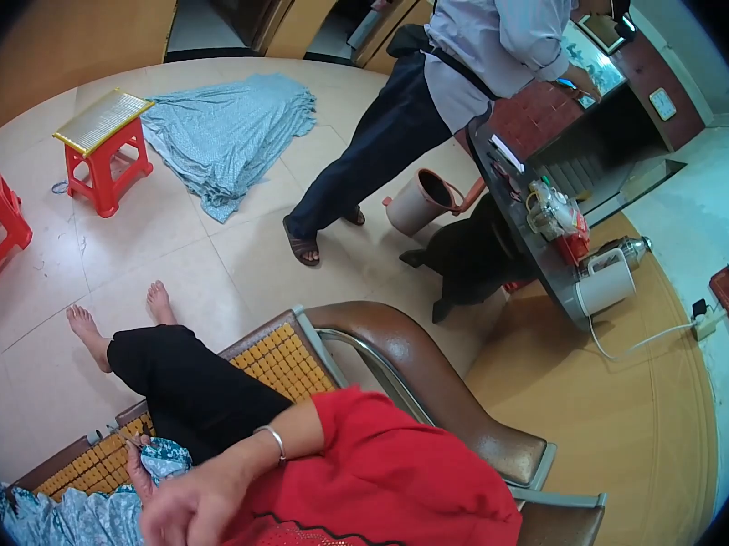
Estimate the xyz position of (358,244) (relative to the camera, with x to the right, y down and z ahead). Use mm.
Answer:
(-31, -139, 1345)

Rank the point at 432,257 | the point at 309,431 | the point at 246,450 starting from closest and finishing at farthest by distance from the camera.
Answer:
the point at 246,450 → the point at 309,431 → the point at 432,257

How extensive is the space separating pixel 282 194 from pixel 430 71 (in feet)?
2.918

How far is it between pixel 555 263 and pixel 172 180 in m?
1.635

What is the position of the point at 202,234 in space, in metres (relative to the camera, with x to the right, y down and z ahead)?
(-0.612, -0.149, 0.924)

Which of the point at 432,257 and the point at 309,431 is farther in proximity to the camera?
the point at 432,257

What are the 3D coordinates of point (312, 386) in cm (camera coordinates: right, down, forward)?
(-11.7, 25.9, 59.3)

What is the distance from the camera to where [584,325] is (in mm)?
853

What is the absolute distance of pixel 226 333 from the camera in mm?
858

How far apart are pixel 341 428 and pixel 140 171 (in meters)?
1.219

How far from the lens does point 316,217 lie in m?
1.046

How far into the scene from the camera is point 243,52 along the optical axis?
5.087 ft

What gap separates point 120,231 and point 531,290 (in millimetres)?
2595

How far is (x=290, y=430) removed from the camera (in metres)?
0.255

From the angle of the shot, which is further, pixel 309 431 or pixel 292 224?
pixel 292 224

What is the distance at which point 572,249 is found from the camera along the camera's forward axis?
846 millimetres

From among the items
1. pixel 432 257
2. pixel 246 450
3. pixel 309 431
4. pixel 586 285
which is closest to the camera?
pixel 246 450

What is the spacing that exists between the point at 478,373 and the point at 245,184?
153.5 cm

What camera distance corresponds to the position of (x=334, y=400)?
31.8 centimetres

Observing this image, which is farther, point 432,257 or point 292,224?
point 432,257

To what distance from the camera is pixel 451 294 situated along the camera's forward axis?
1459mm

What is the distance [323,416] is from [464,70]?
76.6 centimetres

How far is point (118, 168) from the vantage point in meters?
0.804
